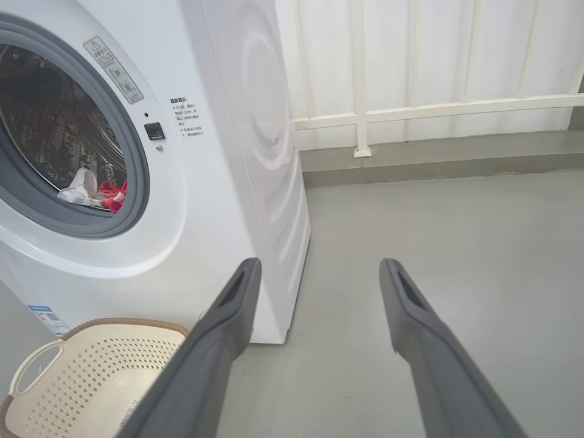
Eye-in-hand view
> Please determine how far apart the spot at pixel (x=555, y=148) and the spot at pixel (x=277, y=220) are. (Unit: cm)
Roughly 117.3 cm.
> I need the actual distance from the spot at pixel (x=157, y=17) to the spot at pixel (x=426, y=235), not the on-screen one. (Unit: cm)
Roughly 82.7 cm.
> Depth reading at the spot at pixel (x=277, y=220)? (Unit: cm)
Roughly 62.1 cm.
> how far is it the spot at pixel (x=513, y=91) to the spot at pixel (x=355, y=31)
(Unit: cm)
Roughly 66.0 cm.
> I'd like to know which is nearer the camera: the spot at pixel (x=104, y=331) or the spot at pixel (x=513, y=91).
The spot at pixel (x=104, y=331).
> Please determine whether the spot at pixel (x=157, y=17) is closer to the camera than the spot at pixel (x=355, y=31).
Yes.
